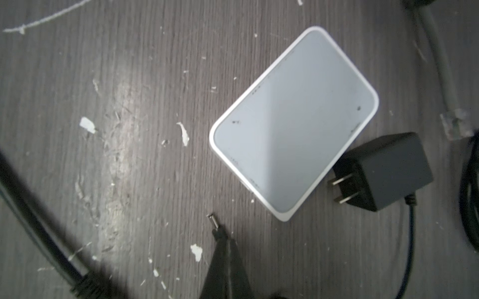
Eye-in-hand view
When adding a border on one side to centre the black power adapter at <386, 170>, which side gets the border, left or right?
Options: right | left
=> right
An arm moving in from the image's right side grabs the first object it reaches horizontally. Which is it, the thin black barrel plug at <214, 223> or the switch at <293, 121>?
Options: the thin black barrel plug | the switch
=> the switch
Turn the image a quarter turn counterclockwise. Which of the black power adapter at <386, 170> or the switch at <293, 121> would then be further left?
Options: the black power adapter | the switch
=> the switch
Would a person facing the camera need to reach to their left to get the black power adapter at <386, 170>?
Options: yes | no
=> yes
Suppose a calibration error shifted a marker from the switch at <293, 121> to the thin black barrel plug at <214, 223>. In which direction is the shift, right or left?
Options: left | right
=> left
